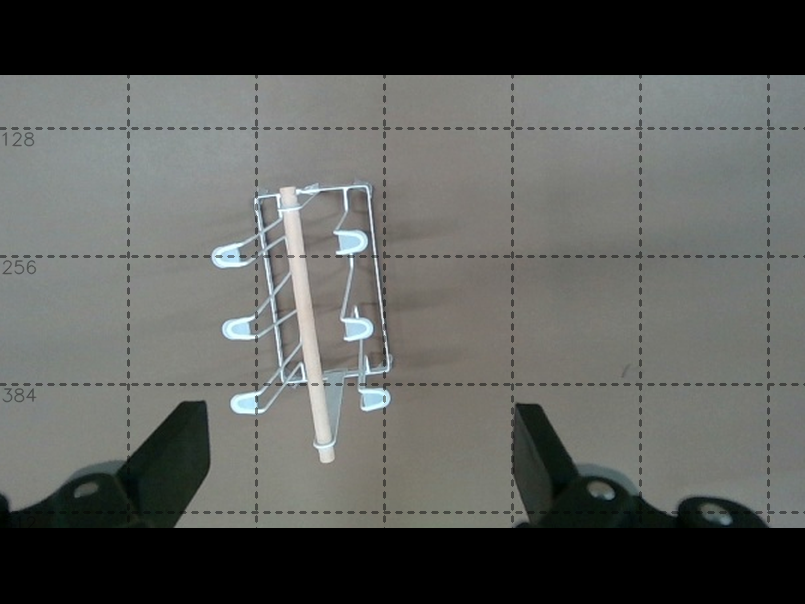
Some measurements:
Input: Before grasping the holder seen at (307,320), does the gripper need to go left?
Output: yes
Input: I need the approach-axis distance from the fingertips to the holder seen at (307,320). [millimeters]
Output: 276
